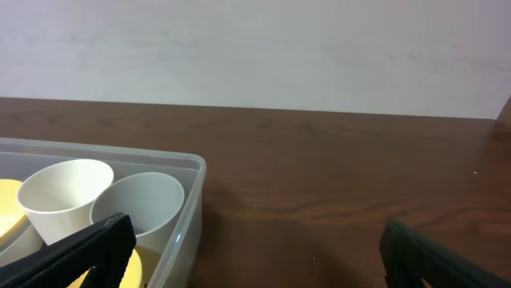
Depth-wise, along the approach, the yellow bowl seen at (13, 218) lies in front of the fingers by 105 millimetres.
In the photo, the yellow bowl seen at (13, 218) is found to the left of the gripper.
